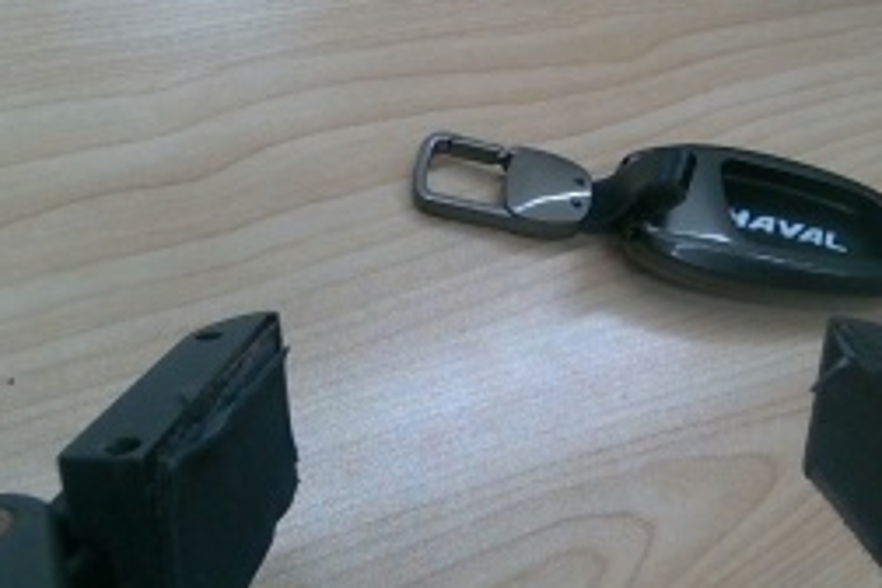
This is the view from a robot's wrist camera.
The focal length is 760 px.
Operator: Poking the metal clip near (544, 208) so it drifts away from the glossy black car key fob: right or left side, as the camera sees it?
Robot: right
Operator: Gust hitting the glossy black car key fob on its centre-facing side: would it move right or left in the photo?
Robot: right
